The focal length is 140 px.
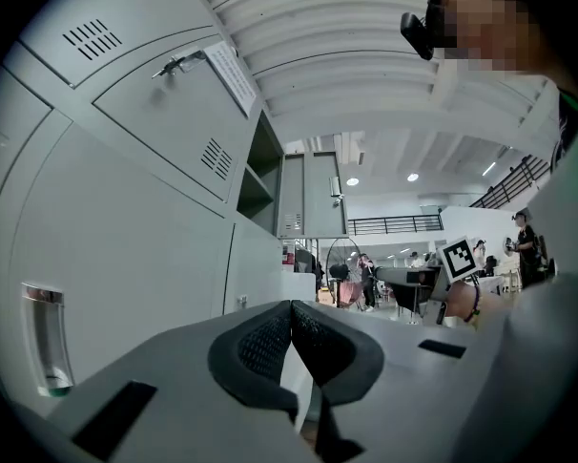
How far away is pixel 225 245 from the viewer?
0.861 ft

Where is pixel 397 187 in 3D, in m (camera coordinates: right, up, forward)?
(4.595, 1.868, 5.151)

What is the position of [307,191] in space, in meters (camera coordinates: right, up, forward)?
(0.075, 0.161, 0.564)

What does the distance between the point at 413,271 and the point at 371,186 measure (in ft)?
20.91

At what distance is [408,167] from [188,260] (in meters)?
6.57

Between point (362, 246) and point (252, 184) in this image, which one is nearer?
point (252, 184)

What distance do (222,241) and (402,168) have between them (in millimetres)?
6439

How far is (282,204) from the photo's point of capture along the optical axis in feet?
1.89

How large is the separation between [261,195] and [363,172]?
5.64 metres

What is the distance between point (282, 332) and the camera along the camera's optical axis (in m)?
0.09

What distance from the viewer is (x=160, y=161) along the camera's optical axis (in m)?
0.14

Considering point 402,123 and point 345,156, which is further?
point 345,156

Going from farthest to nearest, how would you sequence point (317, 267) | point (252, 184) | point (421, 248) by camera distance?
point (421, 248)
point (317, 267)
point (252, 184)

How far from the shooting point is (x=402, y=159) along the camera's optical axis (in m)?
4.00

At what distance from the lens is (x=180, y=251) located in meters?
0.17

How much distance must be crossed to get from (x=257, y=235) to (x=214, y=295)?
19.2 cm

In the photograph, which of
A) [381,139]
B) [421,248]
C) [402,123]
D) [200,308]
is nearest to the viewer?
[200,308]

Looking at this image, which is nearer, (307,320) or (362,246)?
(307,320)

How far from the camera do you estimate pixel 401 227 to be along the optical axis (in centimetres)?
505.9

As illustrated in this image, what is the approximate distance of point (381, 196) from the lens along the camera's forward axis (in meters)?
5.55

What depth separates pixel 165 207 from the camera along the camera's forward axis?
15.2 cm

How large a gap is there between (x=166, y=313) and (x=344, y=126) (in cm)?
173.5

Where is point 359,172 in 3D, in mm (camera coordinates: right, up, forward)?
(2678, 2265, 4972)
